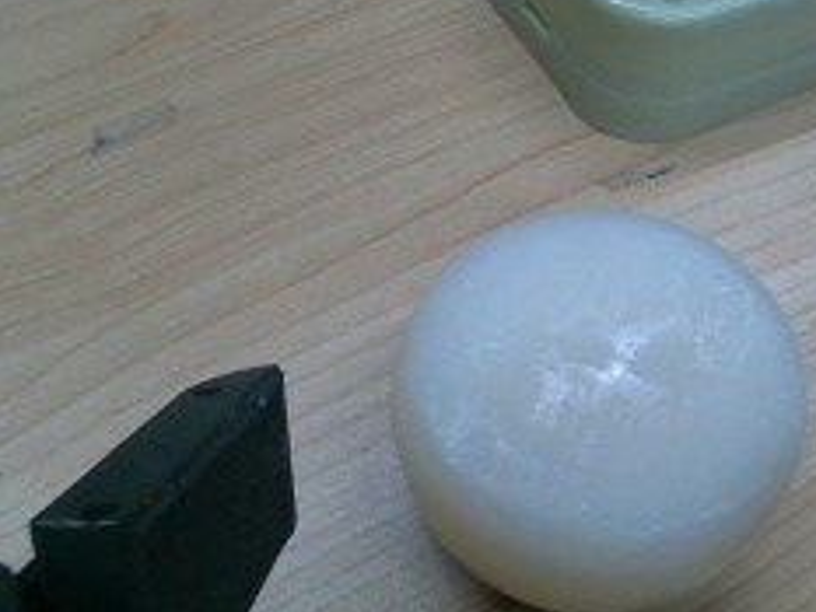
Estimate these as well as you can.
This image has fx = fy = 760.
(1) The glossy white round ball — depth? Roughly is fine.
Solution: It's about 108 mm away.
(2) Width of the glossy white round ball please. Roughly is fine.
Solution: About 61 mm, judging by the image.
